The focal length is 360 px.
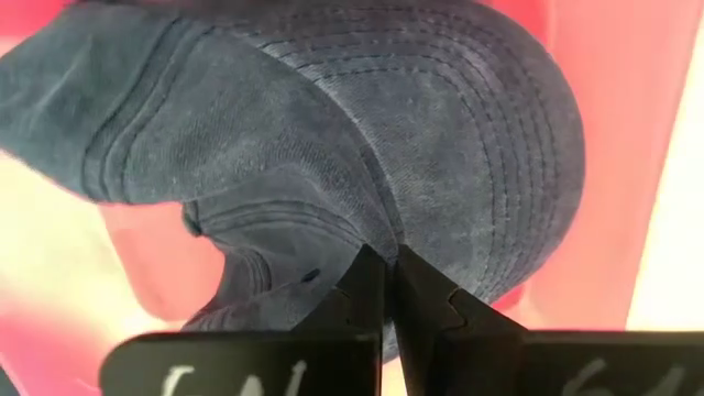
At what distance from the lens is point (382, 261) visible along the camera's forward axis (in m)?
0.092

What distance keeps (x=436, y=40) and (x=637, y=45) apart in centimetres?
9.5

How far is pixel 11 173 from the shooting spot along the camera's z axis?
0.192 metres

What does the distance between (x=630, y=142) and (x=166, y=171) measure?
189mm

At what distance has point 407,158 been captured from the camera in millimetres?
114

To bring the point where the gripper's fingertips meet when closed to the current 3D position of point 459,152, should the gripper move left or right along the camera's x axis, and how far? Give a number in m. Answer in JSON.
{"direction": "right", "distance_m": 0.024}

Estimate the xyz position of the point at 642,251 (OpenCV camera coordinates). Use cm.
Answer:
(14.3, 2.5, 17.5)

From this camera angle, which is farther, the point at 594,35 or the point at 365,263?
the point at 594,35

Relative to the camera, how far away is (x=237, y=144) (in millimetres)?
112

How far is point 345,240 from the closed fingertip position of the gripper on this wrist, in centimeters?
1.6

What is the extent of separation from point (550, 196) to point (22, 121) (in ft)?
0.586

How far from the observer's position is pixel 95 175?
0.374 ft

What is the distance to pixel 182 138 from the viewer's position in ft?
0.373

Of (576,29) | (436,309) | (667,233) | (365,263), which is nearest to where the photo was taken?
(436,309)

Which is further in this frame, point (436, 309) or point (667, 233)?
point (667, 233)

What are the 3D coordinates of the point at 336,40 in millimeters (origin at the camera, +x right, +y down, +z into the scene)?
(-6, -48, 106)

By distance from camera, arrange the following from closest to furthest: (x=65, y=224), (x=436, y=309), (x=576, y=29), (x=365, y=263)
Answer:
(x=436, y=309), (x=365, y=263), (x=576, y=29), (x=65, y=224)

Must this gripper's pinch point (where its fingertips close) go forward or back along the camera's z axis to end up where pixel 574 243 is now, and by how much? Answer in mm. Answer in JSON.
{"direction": "forward", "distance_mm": 67}

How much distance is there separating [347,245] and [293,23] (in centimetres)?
7.0

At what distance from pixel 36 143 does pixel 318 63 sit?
0.092 metres

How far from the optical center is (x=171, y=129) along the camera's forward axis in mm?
113

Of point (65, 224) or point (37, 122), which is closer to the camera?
point (37, 122)

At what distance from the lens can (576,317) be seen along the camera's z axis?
19.1 centimetres

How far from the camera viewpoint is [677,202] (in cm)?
16.5

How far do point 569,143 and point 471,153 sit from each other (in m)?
0.040

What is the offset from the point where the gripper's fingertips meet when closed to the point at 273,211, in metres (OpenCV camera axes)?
(-0.038, -0.015, 0.014)

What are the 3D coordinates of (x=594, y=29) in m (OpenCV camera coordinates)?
(0.095, -0.068, 0.140)
